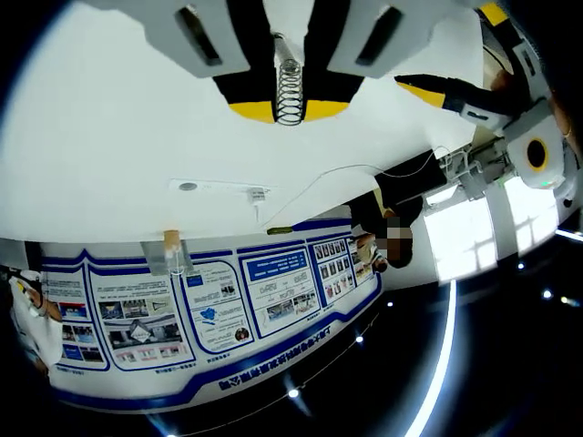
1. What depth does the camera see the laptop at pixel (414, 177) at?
19.7 in
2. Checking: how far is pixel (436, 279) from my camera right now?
130.8 in
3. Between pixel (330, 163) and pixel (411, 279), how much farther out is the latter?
133.2 in
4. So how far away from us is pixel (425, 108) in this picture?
10.1 in
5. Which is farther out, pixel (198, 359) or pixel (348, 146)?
pixel (198, 359)
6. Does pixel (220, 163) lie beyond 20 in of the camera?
no
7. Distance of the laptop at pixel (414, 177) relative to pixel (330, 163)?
11.9 in
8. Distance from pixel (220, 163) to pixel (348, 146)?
10.1 in
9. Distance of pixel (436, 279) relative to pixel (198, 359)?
192.1 in
